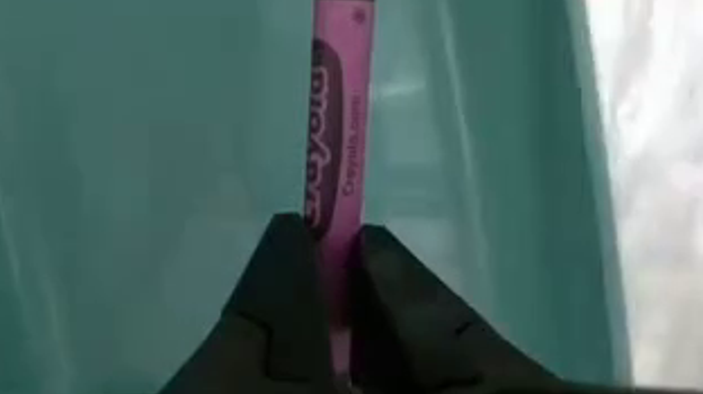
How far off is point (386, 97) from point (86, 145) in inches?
2.97

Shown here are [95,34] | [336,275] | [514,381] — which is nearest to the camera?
[514,381]

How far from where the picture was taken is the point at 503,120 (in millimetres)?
181

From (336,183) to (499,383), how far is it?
0.130 ft

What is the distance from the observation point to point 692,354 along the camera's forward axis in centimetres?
19.0

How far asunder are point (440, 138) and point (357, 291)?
99mm

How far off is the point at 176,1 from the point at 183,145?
36mm

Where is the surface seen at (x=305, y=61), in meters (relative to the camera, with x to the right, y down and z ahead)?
(-0.012, -0.033, 0.177)

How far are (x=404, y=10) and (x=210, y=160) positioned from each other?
6.0cm

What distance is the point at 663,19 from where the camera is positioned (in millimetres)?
182

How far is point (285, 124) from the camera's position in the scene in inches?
7.03

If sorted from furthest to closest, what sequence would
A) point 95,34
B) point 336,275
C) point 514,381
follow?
point 95,34 > point 336,275 > point 514,381

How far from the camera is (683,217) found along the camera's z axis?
0.187m

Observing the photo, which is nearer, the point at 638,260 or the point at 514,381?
the point at 514,381

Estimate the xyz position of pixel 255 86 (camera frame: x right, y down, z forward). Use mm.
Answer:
(-24, -27, 177)

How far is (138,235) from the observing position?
17.9 cm

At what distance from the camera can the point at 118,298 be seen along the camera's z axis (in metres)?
0.180

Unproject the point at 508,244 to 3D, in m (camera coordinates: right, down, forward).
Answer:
(0.037, 0.011, 0.185)

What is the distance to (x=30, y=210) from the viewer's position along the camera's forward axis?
17.6 cm

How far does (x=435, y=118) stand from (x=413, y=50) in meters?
0.017

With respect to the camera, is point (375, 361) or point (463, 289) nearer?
point (375, 361)

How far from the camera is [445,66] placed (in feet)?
0.587
